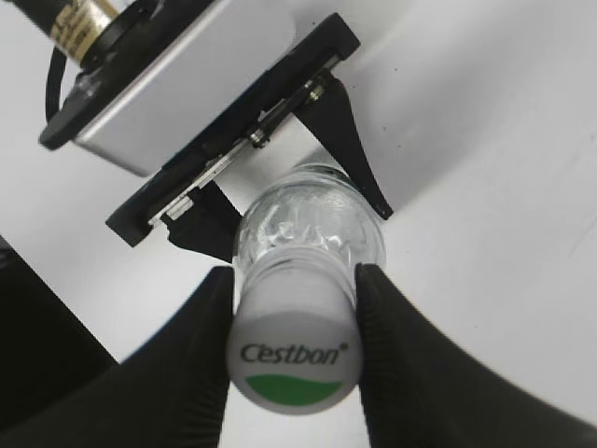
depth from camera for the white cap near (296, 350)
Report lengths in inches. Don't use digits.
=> Four inches
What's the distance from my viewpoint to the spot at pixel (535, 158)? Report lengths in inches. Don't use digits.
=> Ten inches
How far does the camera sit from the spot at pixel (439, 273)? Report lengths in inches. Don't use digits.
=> Eleven inches
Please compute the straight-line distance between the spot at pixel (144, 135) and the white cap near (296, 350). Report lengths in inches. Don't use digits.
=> Three inches
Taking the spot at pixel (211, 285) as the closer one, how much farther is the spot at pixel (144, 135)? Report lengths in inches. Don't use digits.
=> One inch
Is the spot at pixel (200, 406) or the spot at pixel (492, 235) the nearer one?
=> The spot at pixel (200, 406)
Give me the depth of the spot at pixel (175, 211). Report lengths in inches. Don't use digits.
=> Nine inches
